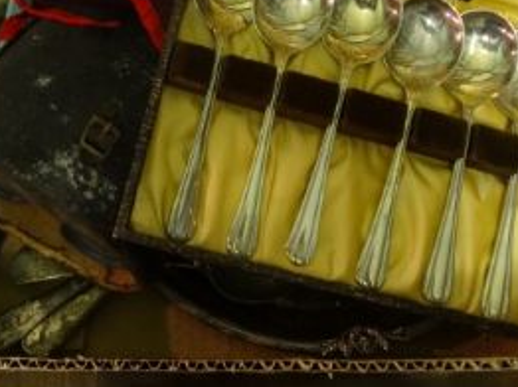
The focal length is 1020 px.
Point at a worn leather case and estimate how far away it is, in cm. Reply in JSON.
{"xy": [52, 143], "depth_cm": 55.9}
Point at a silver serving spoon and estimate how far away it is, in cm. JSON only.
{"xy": [222, 20], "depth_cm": 58.2}
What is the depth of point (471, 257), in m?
0.572
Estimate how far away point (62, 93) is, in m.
0.580
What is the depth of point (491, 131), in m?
0.582
